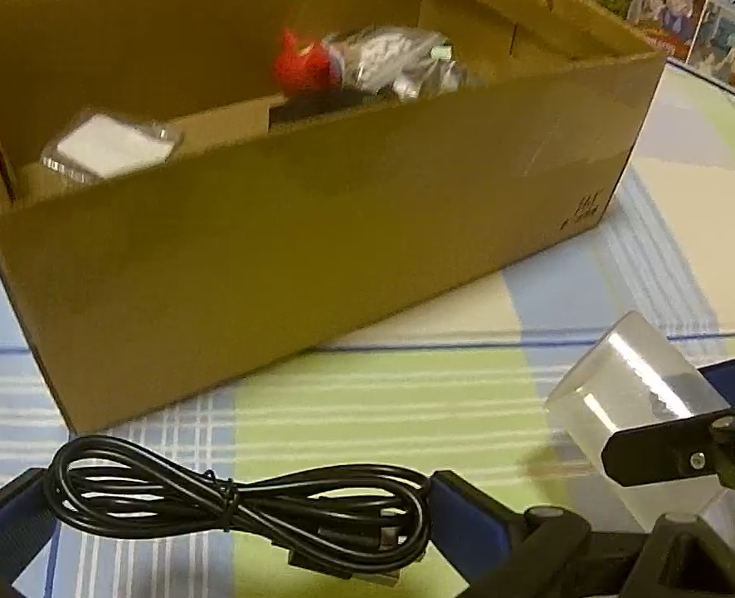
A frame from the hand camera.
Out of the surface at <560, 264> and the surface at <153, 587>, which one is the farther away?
Between the surface at <560, 264> and the surface at <153, 587>, the greater distance from the camera belongs to the surface at <560, 264>.

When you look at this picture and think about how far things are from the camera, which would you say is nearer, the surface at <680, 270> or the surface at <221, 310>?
Of the surface at <680, 270> and the surface at <221, 310>, nearest the camera position is the surface at <221, 310>.

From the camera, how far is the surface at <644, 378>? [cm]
The z-distance from the camera to the surface at <644, 378> is 19.6 centimetres.

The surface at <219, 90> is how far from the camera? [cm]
In this image, the depth of the surface at <219, 90> is roughly 39.1 centimetres.

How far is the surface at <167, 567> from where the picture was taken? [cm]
The surface at <167, 567> appears at a camera distance of 20.6 centimetres.

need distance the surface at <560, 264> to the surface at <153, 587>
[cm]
A string stretched from the surface at <560, 264> to the surface at <153, 587> would measure 27.1 centimetres.

